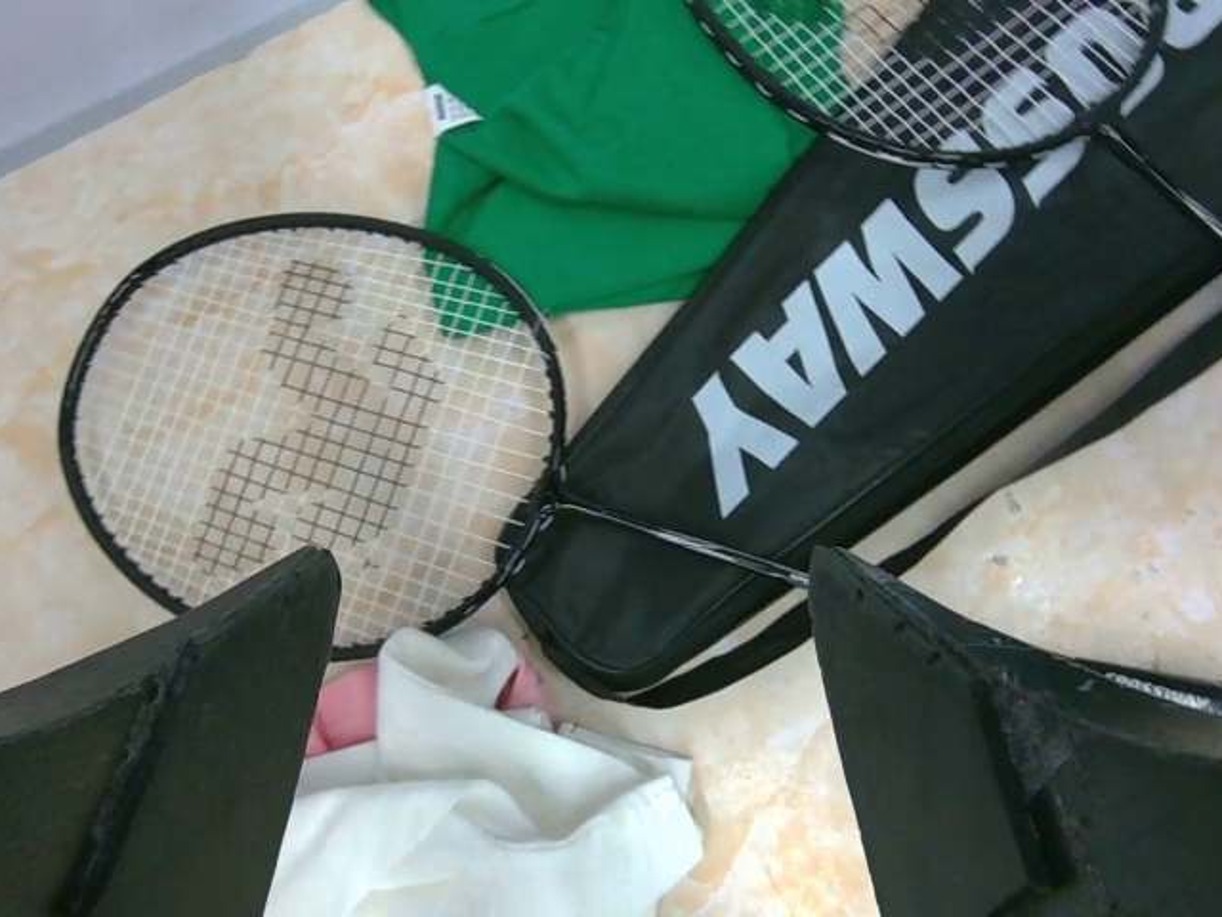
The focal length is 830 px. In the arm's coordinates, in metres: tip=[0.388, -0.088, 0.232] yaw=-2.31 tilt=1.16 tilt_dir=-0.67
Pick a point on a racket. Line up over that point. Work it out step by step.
Racket: pixel (957, 85)
Going straight down, the gripper lands at: (645, 641)
Gap right in the image ≈ 0.149 m
Gap up in the image ≈ 0.244 m
Image right, in the arm's axes = (cos(yaw), sin(yaw)) = (cos(-2.31), sin(-2.31)) = (-0.674, -0.739)
Image up, in the arm's axes = (-sin(yaw), cos(yaw)) = (0.739, -0.674)
Move = gap right × image right + gap up × image up = 0.149 × (-0.674, -0.739) + 0.244 × (0.739, -0.674) = (0.080, -0.275) m
Goal = tip + move = (0.388, -0.088) + (0.080, -0.275) = (0.468, -0.363) m
Distance to move = √(0.080² + (-0.275)²) = 0.286 m
Already lined up (within 0.02 m)? 0.286 ≥ 0.02, so no
